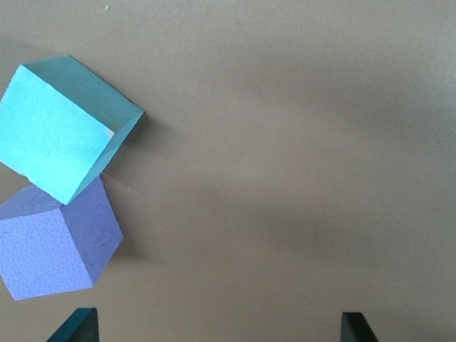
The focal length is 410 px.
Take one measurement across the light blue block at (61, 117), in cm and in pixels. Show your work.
Real size ≈ 7.8 cm
Edge pixels: (23, 173), (93, 72)
Apparent size = √((93 − 23)² + (173 − 72)²) = 123 px
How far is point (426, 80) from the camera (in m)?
0.27
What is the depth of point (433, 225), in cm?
30.9
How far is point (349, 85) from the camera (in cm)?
27.4
